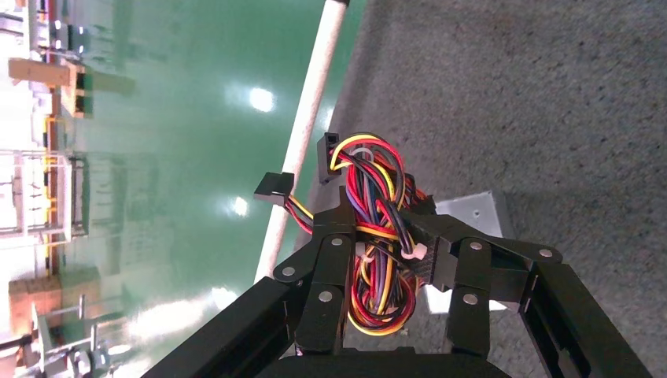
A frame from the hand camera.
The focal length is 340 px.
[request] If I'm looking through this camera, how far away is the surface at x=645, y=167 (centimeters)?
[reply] The camera is 29.0 cm from the surface at x=645, y=167.
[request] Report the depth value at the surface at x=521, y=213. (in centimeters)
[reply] The camera is 35.8 cm from the surface at x=521, y=213.
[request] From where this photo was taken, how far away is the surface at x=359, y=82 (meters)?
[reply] 0.494 m or so.
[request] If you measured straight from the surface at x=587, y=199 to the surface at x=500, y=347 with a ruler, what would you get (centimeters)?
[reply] About 17.9 cm apart.
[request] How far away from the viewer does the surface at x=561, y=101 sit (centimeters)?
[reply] 33.0 cm, roughly.
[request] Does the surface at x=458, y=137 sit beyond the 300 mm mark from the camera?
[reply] Yes.
